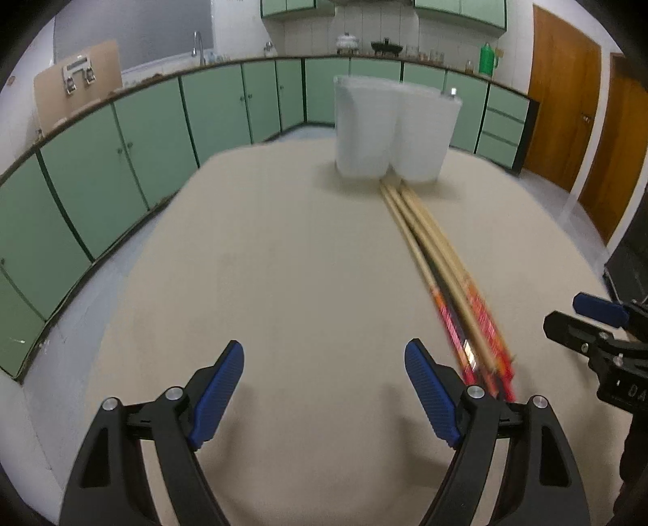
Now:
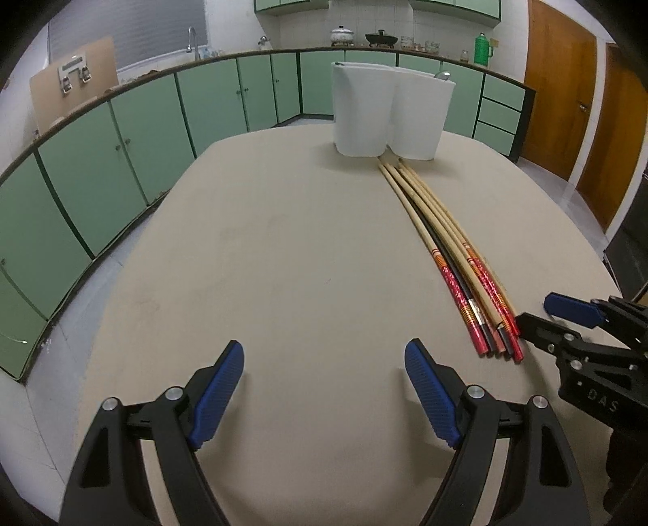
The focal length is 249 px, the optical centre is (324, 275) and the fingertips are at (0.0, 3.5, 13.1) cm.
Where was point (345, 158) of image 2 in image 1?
[346, 178]
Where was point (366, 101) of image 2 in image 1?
[369, 121]
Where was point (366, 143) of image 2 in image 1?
[368, 164]
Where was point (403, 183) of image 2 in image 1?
[404, 208]
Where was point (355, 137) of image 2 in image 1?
[357, 157]
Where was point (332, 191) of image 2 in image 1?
[332, 216]
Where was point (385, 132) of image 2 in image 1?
[387, 153]
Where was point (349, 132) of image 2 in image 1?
[350, 152]
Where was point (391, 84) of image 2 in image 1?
[394, 104]
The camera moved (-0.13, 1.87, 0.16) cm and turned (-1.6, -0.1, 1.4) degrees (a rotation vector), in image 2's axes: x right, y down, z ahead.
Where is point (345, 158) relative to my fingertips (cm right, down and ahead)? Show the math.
In image 1: (346, 178)
Lens distortion: too large to triangulate
Estimated depth ~ 29.1 cm
Right of the camera ~ 2.7 cm
Down from the camera ~ -15.0 cm
Offset = (right, down, depth) - fingertips = (2.7, -15.0, 29.1) - (0.0, 3.5, 13.1) = (2.7, -18.5, 16.0) cm
Between the fingers? no
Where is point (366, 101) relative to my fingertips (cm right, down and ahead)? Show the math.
In image 1: (369, 121)
Lens distortion: too large to triangulate
Estimated depth ~ 22.7 cm
Right of the camera ~ 4.8 cm
Down from the camera ~ -19.6 cm
Offset = (right, down, depth) - fingertips = (4.8, -19.6, 22.7) - (0.0, 3.5, 13.1) = (4.8, -23.1, 9.6) cm
Between the fingers? no
